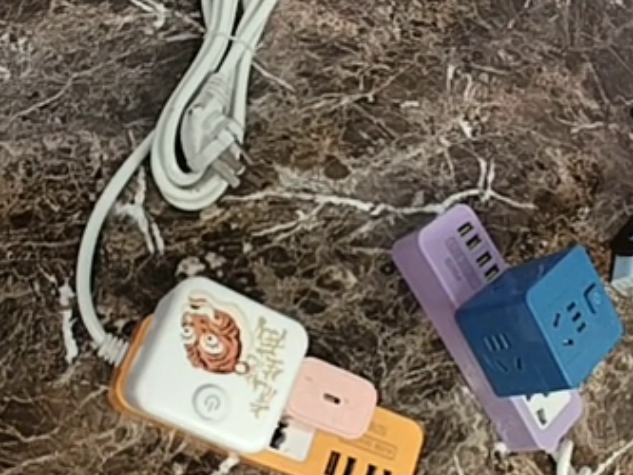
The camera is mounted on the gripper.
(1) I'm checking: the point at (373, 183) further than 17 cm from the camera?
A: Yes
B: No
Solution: A
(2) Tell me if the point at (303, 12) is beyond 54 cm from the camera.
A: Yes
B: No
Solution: B
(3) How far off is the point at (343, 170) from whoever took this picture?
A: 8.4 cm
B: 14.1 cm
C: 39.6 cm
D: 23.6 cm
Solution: C
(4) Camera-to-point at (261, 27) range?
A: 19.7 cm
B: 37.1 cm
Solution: B
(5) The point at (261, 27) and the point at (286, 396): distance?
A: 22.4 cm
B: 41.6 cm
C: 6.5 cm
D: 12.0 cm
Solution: A
